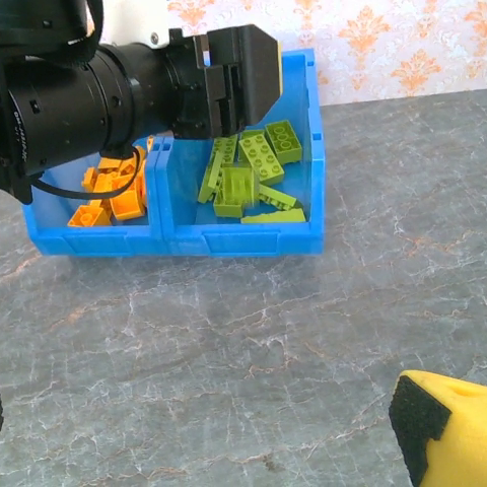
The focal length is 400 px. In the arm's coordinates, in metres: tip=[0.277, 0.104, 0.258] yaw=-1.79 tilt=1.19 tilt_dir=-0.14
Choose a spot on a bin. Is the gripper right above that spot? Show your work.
Bin: at (170, 242)
Where the gripper would land: below the image
Error right in the image ≈ -0.065 m
Error up in the image ≈ 0.229 m
Image right, in the arm's axes = (cos(yaw), sin(yaw)) = (cos(-1.79), sin(-1.79)) = (-0.217, -0.976)
Image up, in the arm's axes = (-sin(yaw), cos(yaw)) = (0.976, -0.217)
Move = error right × image right + error up × image up = -0.065 × (-0.217, -0.976) + 0.229 × (0.976, -0.217) = (0.238, 0.014) m
New position = tip + move = (0.277, 0.104) + (0.238, 0.014) = (0.515, 0.118) m
Length of the move = √(0.238² + 0.014²) = 0.238 m
Lined up (within 0.02 m)? 0.238 ≥ 0.02, so no
